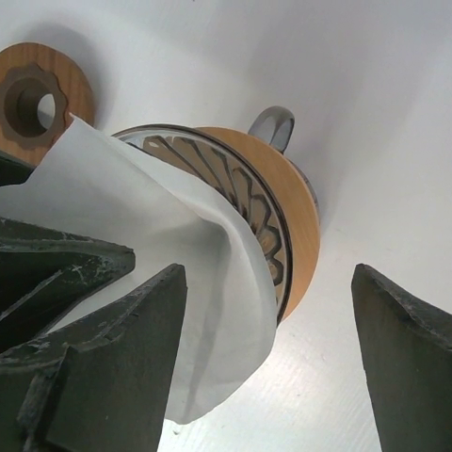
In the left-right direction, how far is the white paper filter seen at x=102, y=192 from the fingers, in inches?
left: 2.5 in

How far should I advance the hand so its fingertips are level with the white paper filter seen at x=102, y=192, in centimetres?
~2.8 cm

